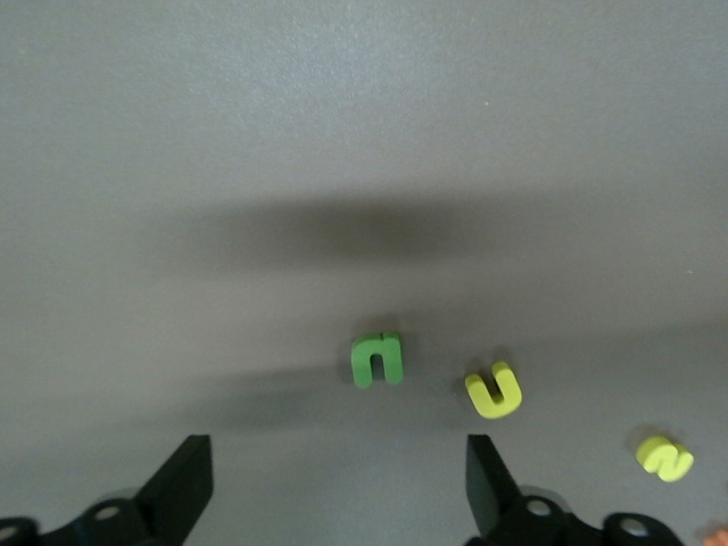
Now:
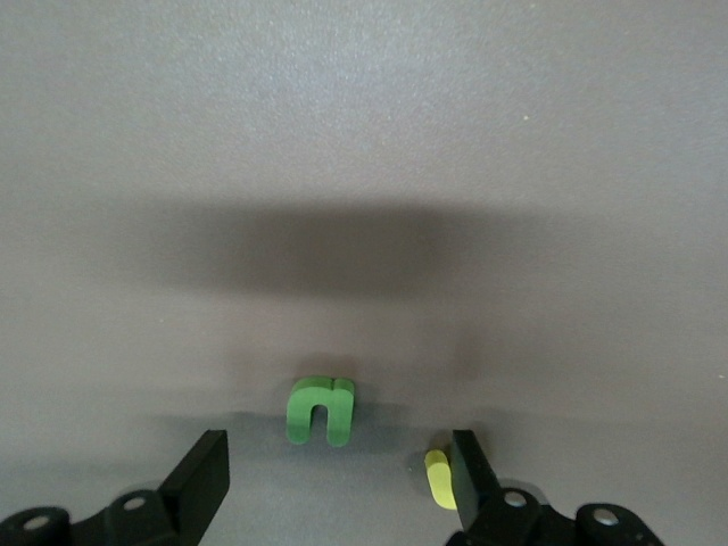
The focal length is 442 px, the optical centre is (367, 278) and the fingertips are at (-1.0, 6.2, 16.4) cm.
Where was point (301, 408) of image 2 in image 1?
[361, 358]
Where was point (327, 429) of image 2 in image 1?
[384, 371]
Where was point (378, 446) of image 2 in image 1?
[427, 379]
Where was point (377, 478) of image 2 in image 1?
[430, 404]
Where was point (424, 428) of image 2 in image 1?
[461, 358]
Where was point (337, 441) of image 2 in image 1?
[394, 380]
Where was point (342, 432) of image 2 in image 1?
[397, 372]
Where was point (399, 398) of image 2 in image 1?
[438, 340]
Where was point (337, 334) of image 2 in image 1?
[378, 298]
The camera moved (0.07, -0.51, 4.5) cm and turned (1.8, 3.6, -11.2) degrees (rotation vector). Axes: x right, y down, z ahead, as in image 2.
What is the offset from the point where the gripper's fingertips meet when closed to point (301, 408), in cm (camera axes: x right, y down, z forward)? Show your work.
Match in image 1: (361, 358)
Lens distortion: small
With the camera's turn undone = (361, 358) rotated by (-1.8, -3.6, 11.2) degrees = (316, 367)
Disparity in y = 367 − 408 = -41 px
Pixels from centre = 367 − 278 = 89 px
Depth = (focal length × move down − pixels from centre × move ahead) ÷ disparity = (442 × (-0.51) − 89 × 4.5) ÷ (-41) = (-225.42 − 400.5) ÷ (-41) = -625.92 ÷ (-41) = 15.3 cm
Right of the camera = (x − centre x) × depth ÷ focal length = (301 − 367) × 15.3 ÷ 442 = -2.3 cm
Down from the camera = (y − centre y) × depth ÷ focal length = (408 − 278) × 15.3 ÷ 442 = 4.5 cm
From the fingertips = (right, down, depth) − fingertips = (-2.3, 4.5, 15.3) − (-1.0, 6.2, 16.4) = (-1.3, -1.7, -1.1) cm
Between the fingers? no
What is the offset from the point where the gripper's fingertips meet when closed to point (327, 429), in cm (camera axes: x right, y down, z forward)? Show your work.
Match in image 1: (384, 371)
Lens distortion: small
With the camera's turn undone = (384, 371) rotated by (-1.8, -3.6, 11.2) degrees = (337, 384)
Disparity in y = 384 − 429 = -45 px
Pixels from centre = 384 − 278 = 106 px
Depth = (focal length × move down − pixels from centre × move ahead) ÷ disparity = (442 × (-0.51) − 106 × 4.5) ÷ (-45) = (-225.42 − 477) ÷ (-45) = -702.42 ÷ (-45) = 15.6 cm
Right of the camera = (x − centre x) × depth ÷ focal length = (327 − 367) × 15.6 ÷ 442 = -1.4 cm
Down from the camera = (y − centre y) × depth ÷ focal length = (429 − 278) × 15.6 ÷ 442 = 5.3 cm
From the fingertips = (right, down, depth) − fingertips = (-1.4, 5.3, 15.6) − (-1.0, 6.2, 16.4) = (-0.4, -0.9, -0.8) cm
Between the fingers? yes
